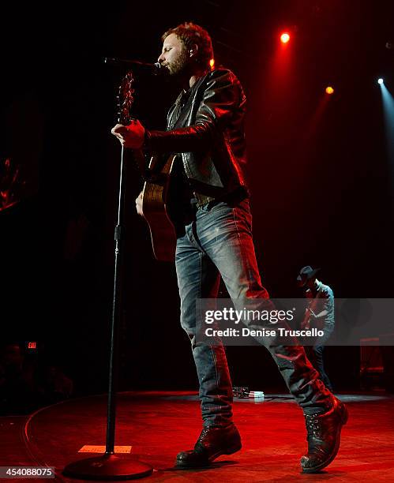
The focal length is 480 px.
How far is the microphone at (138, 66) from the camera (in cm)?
206.4
